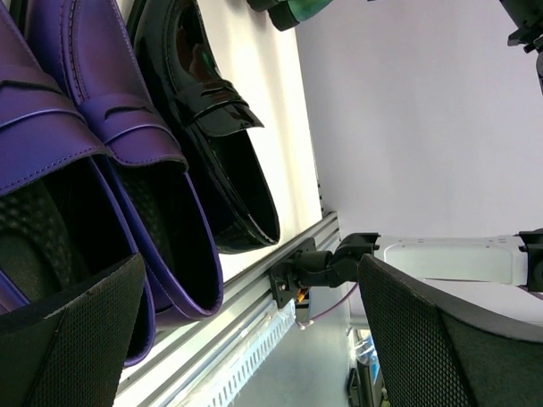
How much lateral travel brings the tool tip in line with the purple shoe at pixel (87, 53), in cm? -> 10.9 centimeters left, roughly.
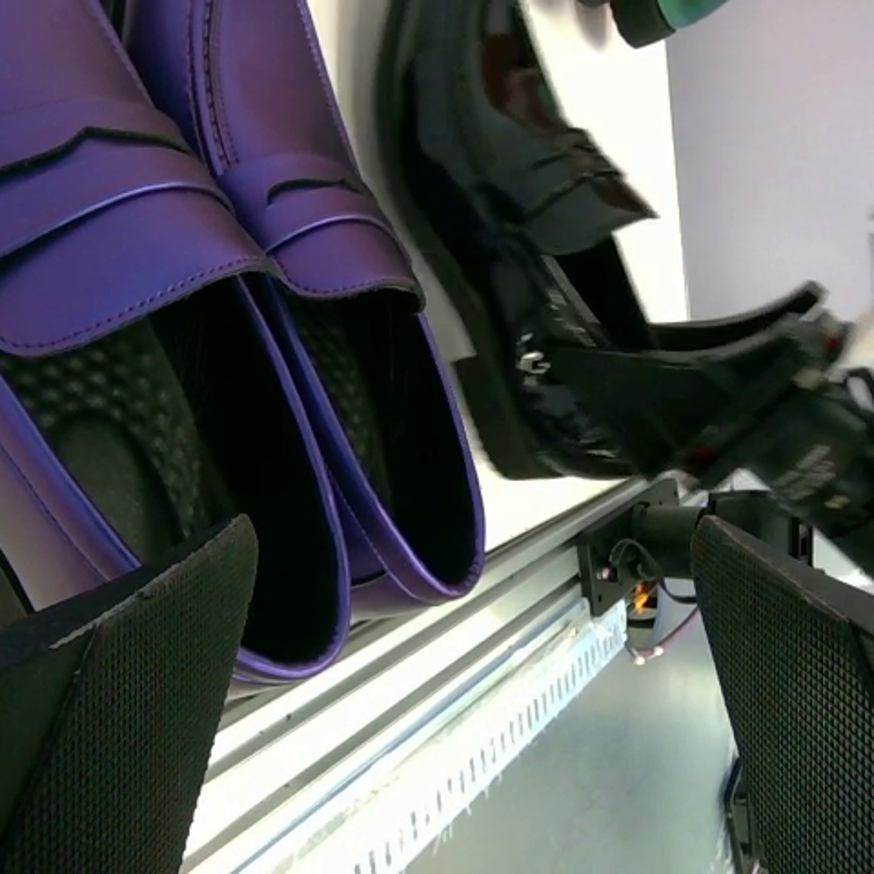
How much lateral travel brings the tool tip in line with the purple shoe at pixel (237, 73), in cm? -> 8.1 centimeters left, roughly.
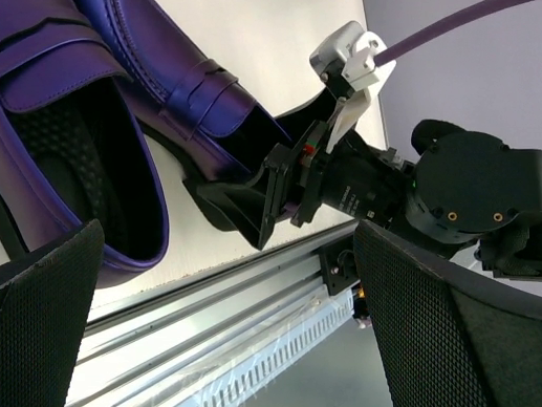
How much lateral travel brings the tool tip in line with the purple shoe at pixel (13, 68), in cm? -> 11.8 centimeters left, roughly.
